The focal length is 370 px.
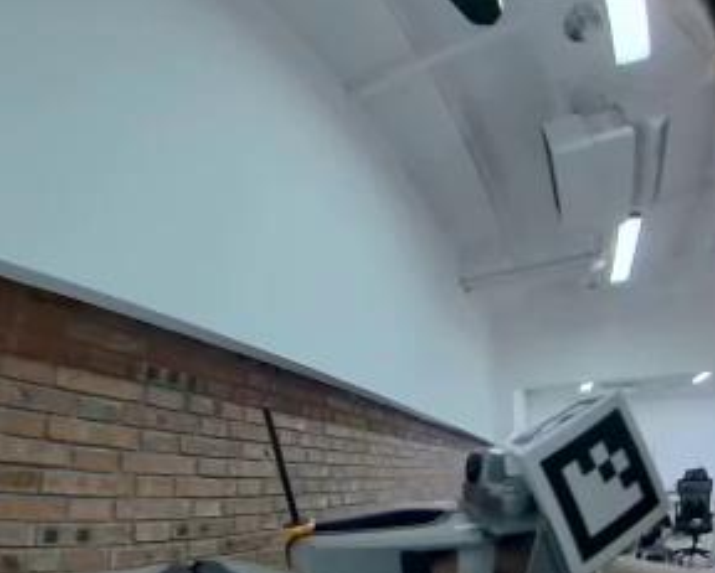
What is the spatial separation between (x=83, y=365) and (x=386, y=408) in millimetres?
1710

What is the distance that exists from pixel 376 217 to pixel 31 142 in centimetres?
174.0

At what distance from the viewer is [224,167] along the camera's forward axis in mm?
1084

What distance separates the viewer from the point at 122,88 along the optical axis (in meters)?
0.804

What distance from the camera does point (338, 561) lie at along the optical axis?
16.2 cm

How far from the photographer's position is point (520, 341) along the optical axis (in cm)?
549.5

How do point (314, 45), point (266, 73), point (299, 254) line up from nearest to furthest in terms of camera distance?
point (299, 254)
point (266, 73)
point (314, 45)

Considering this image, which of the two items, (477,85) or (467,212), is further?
(467,212)

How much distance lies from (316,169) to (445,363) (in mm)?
1826

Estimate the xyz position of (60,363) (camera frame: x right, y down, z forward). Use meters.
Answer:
(-0.613, 0.138, 0.611)

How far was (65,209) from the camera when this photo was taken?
1.940 ft

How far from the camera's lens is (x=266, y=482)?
3.645 feet

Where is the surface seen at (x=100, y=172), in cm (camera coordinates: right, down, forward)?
(-51.6, -27.9, 68.8)

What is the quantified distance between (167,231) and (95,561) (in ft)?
2.663

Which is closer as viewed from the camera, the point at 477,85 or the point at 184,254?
the point at 184,254

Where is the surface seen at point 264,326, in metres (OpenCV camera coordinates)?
(-0.259, 0.109, 1.061)

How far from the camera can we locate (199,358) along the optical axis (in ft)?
3.214

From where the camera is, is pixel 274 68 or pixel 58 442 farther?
pixel 274 68

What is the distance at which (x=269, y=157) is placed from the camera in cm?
132.5

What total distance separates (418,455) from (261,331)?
6.194ft

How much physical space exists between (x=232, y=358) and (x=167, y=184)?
548 millimetres

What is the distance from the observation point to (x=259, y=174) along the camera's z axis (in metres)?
1.236

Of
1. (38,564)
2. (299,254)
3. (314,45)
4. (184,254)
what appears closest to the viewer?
(38,564)
